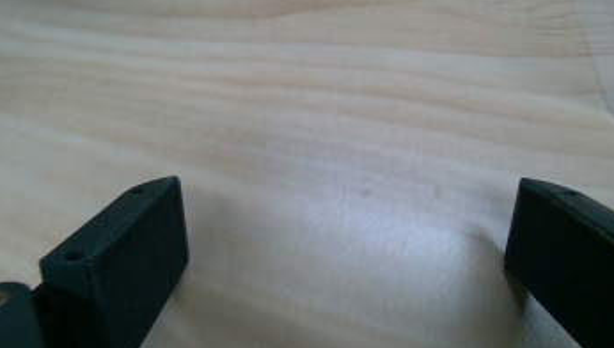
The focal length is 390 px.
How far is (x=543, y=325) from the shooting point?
93 millimetres

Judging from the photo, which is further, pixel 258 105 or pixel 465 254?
pixel 258 105

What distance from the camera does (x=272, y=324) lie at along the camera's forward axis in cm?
10.4

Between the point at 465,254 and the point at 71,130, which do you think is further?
the point at 71,130

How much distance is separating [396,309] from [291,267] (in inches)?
1.24

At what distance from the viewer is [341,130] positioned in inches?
5.12

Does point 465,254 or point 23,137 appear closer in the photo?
point 465,254

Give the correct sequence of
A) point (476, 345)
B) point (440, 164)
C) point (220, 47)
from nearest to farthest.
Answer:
1. point (476, 345)
2. point (440, 164)
3. point (220, 47)

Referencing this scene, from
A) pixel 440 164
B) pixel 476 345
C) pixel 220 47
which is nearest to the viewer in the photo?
pixel 476 345

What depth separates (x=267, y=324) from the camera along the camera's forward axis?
10.5cm

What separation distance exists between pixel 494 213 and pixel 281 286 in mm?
67

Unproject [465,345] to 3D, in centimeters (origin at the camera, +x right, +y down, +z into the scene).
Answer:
(4.2, 4.6, 10.0)

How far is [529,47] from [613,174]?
0.056 meters

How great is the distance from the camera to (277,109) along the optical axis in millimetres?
135

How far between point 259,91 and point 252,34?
0.028m

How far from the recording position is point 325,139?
0.129 m

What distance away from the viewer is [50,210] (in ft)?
0.404

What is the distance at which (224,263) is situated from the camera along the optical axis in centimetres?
11.2

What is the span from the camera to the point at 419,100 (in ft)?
0.442

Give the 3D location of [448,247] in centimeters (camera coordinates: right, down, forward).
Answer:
(4.1, 2.2, 11.1)

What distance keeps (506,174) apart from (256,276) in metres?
0.084

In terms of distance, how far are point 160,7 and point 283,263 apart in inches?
4.64

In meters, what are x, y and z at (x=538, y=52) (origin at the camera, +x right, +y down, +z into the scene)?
(0.087, -0.046, 0.143)
